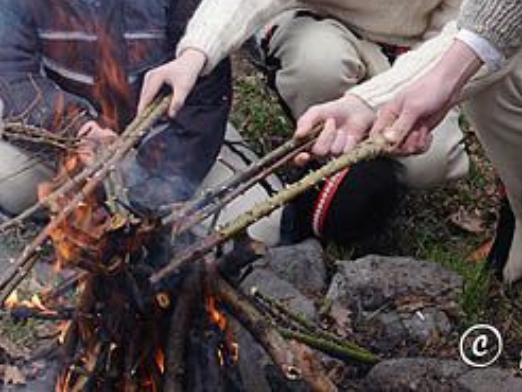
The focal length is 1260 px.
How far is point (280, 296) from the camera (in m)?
3.346
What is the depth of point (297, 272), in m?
3.502
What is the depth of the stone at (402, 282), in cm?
342.4
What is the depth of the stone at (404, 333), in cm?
331.4
